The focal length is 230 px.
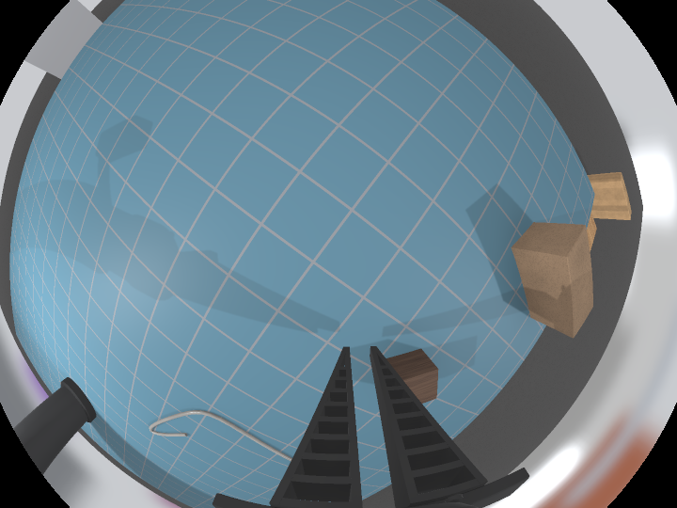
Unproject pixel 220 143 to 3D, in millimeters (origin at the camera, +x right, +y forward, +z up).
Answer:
(-91, 147, 85)

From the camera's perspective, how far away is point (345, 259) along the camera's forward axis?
0.168m

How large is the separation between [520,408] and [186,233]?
2709 mm

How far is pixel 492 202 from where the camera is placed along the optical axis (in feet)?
0.572

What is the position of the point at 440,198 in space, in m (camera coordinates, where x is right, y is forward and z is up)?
(0.082, 0.169, 0.044)

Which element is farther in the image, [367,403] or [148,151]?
[367,403]

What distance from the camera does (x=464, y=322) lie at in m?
0.186

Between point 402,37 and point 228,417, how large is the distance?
16.55 inches

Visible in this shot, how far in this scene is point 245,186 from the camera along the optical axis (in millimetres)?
154

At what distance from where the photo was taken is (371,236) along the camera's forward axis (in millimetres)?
168

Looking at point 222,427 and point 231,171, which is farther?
point 222,427

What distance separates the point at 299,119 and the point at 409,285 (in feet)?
0.508

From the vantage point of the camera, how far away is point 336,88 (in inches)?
5.90

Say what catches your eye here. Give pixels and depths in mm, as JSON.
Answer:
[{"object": "cube", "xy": [417, 373], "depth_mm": 152}, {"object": "box", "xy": [556, 274], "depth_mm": 133}]

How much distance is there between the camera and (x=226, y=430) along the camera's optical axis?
0.180 meters

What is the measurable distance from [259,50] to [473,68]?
0.696 ft

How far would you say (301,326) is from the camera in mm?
171
